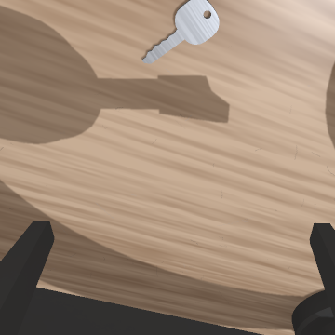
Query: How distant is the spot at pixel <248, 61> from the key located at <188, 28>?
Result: Around 3.8cm, point to point.
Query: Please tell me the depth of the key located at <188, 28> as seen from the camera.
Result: Somewhere near 18.5cm.
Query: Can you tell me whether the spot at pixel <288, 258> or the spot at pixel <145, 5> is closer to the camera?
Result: The spot at pixel <145, 5> is nearer.
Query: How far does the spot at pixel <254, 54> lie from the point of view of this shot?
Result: Close to 19.3cm.
